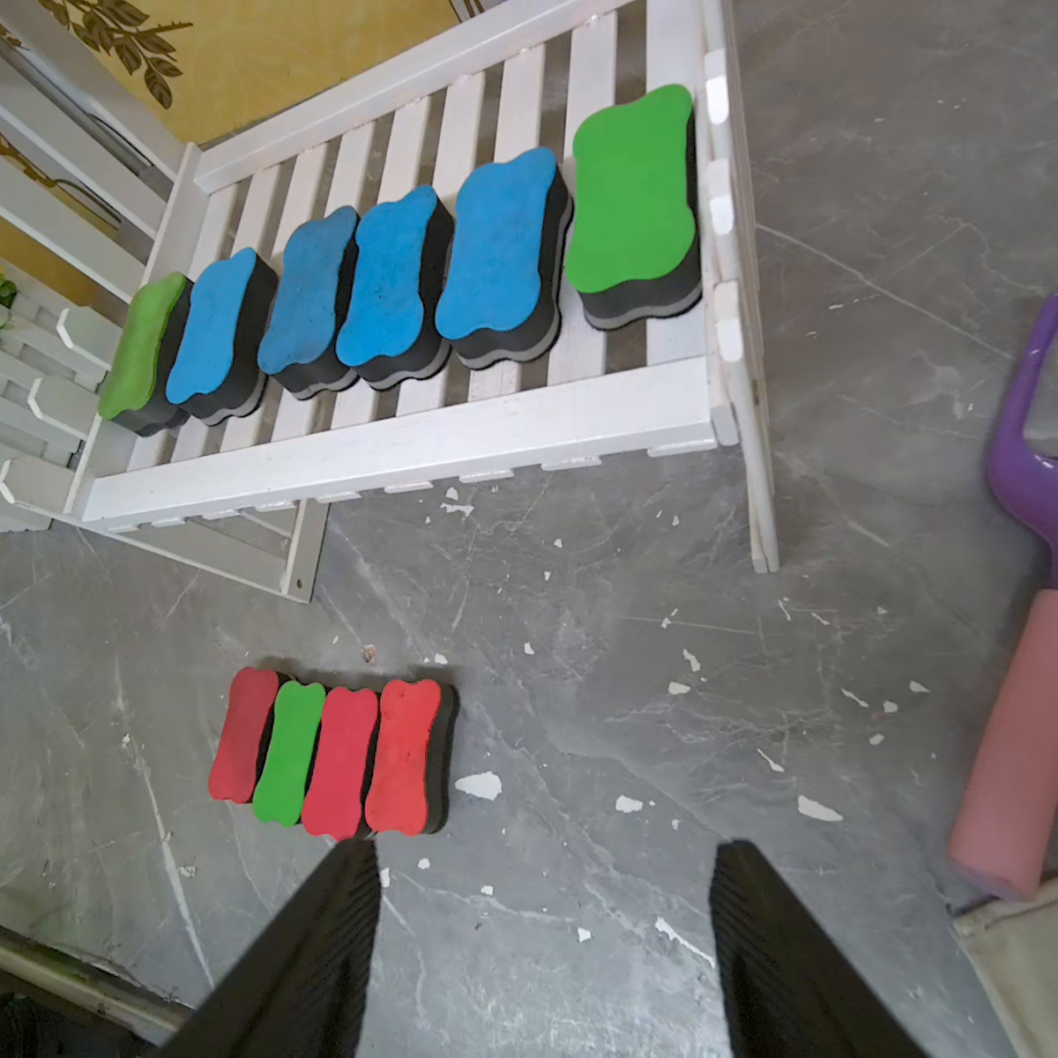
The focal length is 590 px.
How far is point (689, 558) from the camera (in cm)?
29.8
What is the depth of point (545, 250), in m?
0.197
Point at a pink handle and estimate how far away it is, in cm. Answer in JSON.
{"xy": [1005, 821], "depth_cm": 20.3}
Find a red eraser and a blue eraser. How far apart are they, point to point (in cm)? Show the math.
Red eraser: at (353, 707), depth ≈ 32.5 cm
Blue eraser: at (388, 339), depth ≈ 21.0 cm
Difference in the image plane ≈ 16.0 cm
Depth difference = 32.5 - 21.0 = 11.5 cm
Total distance = √(difference in the image plane² + depth difference²) = √(16.0² + 11.5²) = 19.7 cm
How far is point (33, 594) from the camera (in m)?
0.524
